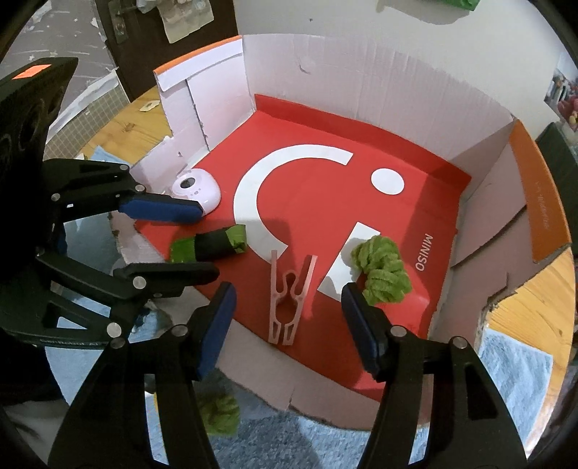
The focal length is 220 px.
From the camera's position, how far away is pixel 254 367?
0.091 m

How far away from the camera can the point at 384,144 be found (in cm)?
19.4

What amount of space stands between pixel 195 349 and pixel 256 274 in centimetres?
8.6

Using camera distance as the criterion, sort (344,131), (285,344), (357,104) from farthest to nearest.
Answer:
1. (344,131)
2. (357,104)
3. (285,344)

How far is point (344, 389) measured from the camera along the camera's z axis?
101 millimetres

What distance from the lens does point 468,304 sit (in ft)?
0.324

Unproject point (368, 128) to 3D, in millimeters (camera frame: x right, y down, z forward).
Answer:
(79, -99, 192)

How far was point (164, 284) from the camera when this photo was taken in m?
0.100

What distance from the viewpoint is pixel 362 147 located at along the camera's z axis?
0.208 meters

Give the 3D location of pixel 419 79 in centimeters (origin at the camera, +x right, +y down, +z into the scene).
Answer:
(10.7, -12.2, 12.5)

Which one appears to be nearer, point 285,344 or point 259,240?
point 285,344

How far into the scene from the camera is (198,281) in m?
0.120

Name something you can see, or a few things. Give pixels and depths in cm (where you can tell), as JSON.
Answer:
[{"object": "light blue cloth", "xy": [513, 361]}, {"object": "pink clothespin", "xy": [289, 303], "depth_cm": 13.6}, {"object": "green scrunchie", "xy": [383, 274], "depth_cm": 11.7}, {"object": "red floor", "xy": [318, 202], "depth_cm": 18.2}]

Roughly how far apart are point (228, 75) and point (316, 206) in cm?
17.0

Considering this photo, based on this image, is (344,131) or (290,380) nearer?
(290,380)

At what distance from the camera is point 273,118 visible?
0.798 ft

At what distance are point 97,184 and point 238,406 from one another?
0.163 meters
